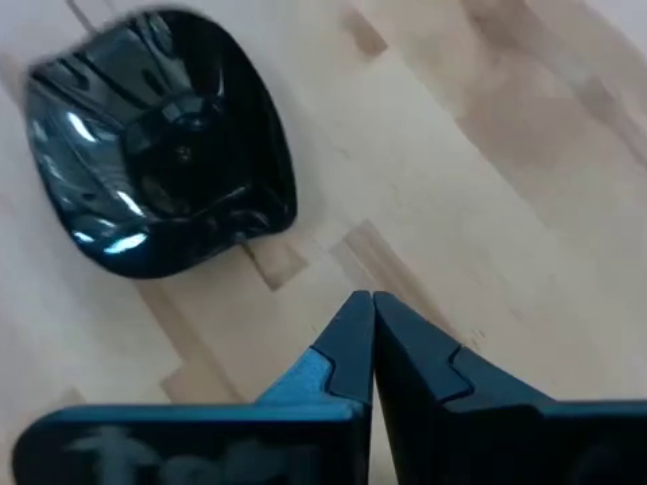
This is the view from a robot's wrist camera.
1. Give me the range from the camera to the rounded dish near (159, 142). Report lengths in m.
0.146 m
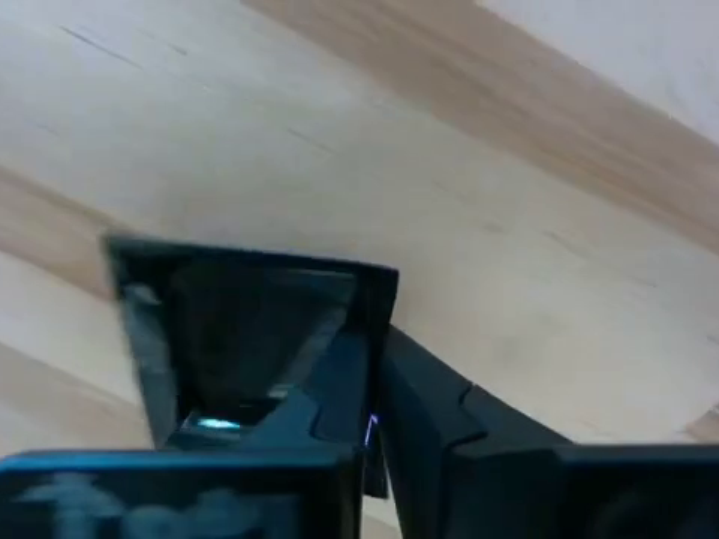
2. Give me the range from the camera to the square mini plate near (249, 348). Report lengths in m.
0.124 m
